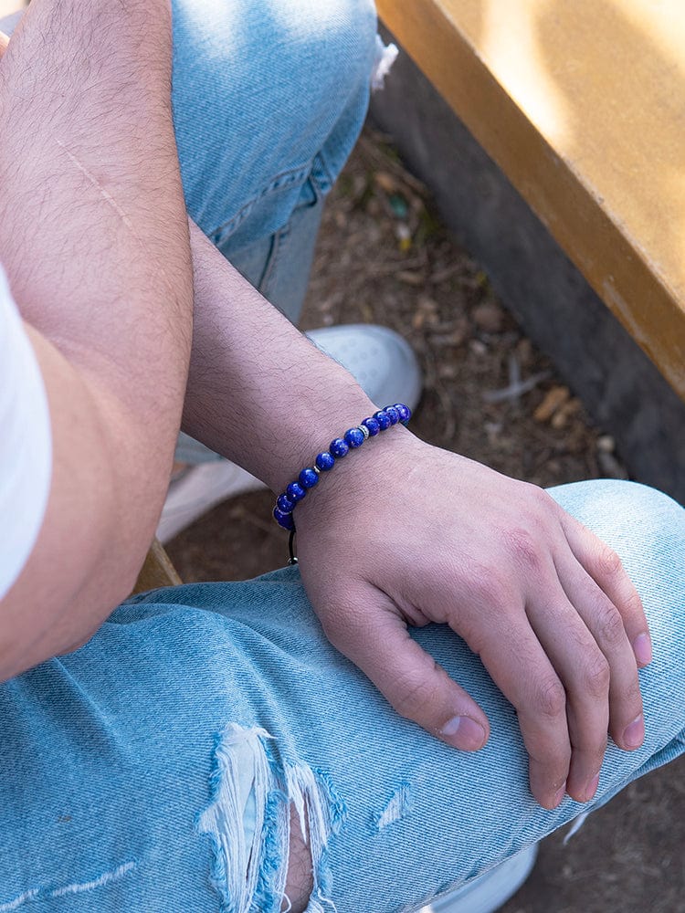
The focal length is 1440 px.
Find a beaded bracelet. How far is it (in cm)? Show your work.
Position in the image: (330, 461)
Opposite edges: (275, 519), (401, 403)
Size in the image = √((401 − 275)² + (519 − 403)²) = 171 px
True size ≈ 7.6 cm
Depth = focal length × true size ÷ size in the image = 1440 × 7.6 ÷ 171 = 64.0 cm
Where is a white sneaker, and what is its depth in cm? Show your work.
Position in the image: (349, 351)
Opposite edges: (157, 528), (404, 340)
Size in the image = √((404 − 157)² + (528 − 340)²) = 310 px
True size ≈ 21.4 cm
Depth = focal length × true size ÷ size in the image = 1440 × 21.4 ÷ 310 = 99.4 cm
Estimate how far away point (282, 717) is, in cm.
58.4
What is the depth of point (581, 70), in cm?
72.6
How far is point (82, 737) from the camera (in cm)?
57.3
